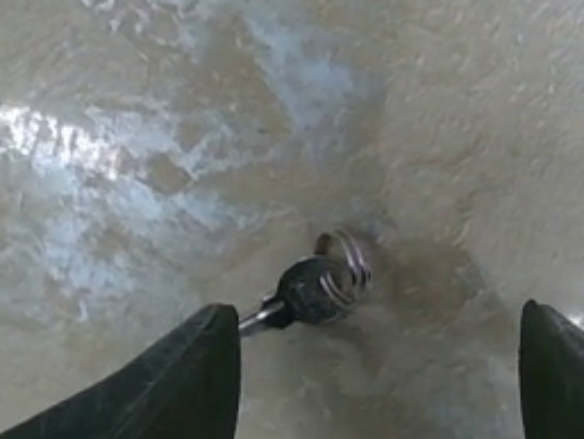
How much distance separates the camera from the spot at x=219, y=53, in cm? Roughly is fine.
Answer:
16 cm from the camera.
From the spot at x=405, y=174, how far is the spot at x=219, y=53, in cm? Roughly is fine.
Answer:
roughly 4 cm
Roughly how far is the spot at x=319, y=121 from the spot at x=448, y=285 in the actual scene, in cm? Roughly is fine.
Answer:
That's roughly 4 cm.
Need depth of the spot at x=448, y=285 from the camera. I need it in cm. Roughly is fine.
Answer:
It's roughly 17 cm from the lens.
